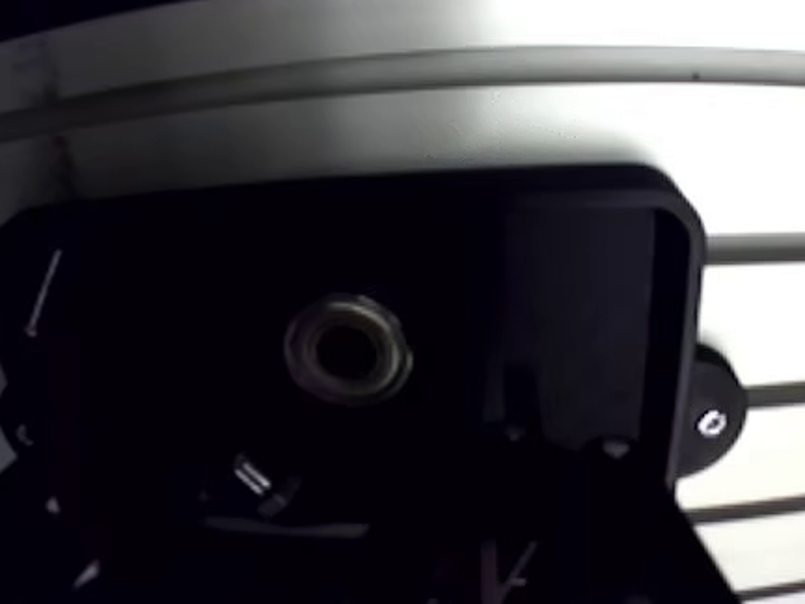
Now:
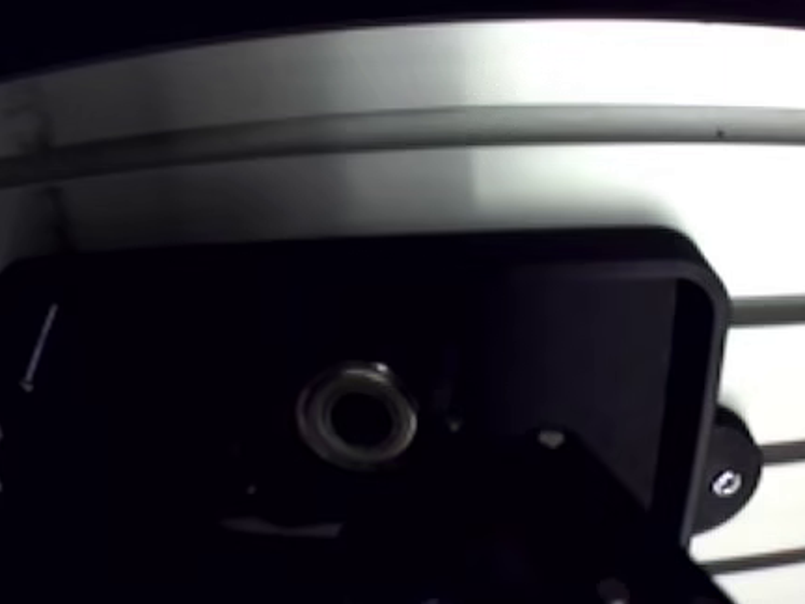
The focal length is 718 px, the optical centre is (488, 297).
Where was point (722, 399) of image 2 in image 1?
[701, 337]
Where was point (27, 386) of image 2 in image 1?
[30, 332]
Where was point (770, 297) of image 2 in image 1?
[748, 236]
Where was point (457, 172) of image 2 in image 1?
[441, 113]
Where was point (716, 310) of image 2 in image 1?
[692, 240]
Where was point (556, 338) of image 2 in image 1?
[539, 273]
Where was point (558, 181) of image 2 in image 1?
[538, 121]
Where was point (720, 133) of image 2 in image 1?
[696, 74]
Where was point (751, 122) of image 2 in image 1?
[726, 64]
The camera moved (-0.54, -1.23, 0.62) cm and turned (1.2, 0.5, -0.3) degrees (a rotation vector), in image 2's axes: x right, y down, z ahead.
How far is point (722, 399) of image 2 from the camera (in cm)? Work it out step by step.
In image 1: (701, 337)
Lens distortion: too large to triangulate
Depth by eye ~ 19.3 cm
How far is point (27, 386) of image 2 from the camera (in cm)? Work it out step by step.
In image 1: (30, 332)
Lens distortion: too large to triangulate
Depth by eye ~ 17.4 cm
